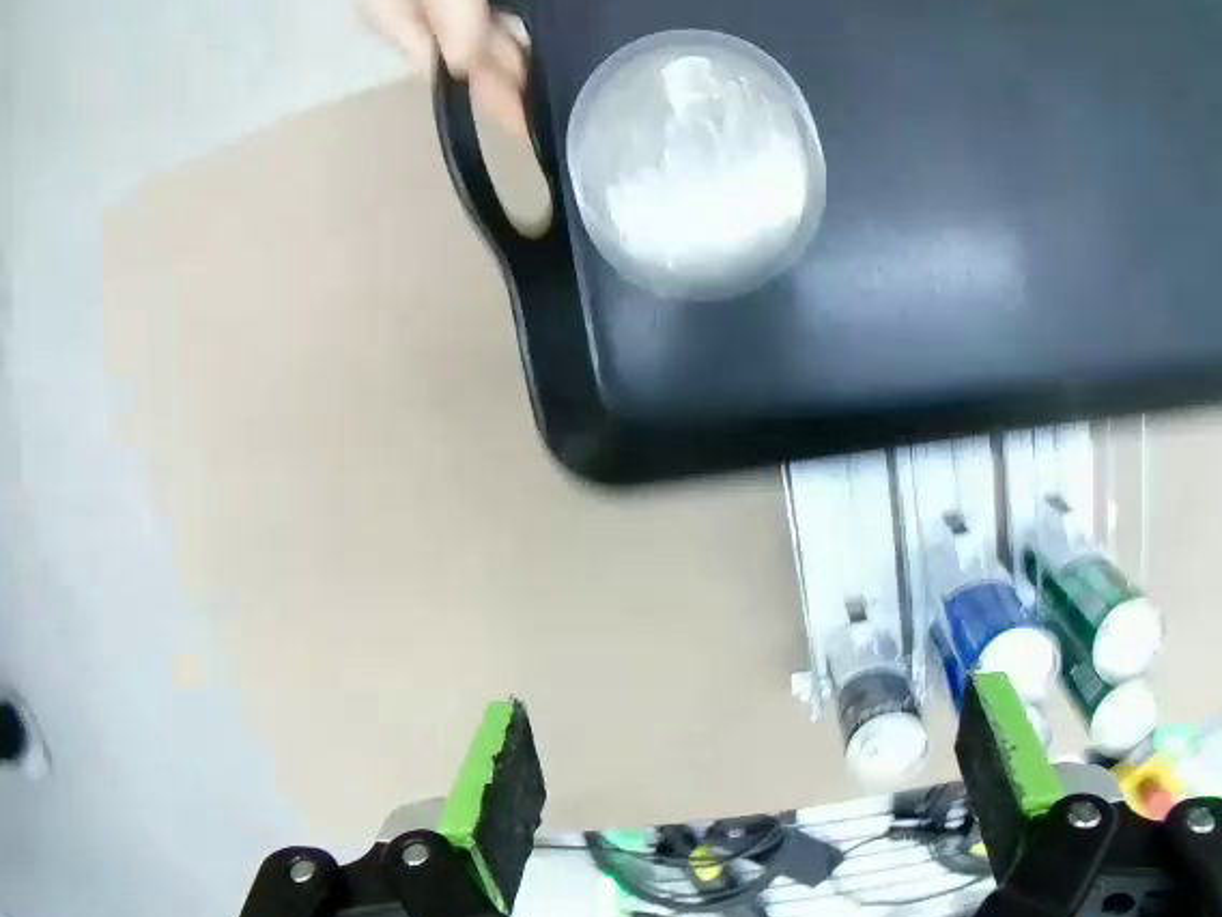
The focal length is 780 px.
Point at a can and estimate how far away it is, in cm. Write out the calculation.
Pixel: (872, 674)
Endpoints: (838, 708), (918, 693)
Span in pixels = sqrt((918 - 838)^2 + (708 - 693)^2) = 81 px
True span: about 5.0 cm
Depth = focal length * true span / span in pixels = 780 * 5.0 / 81 = 48.1 cm
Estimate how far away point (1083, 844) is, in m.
0.09
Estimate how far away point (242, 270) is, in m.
0.48
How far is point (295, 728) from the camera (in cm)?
60.7
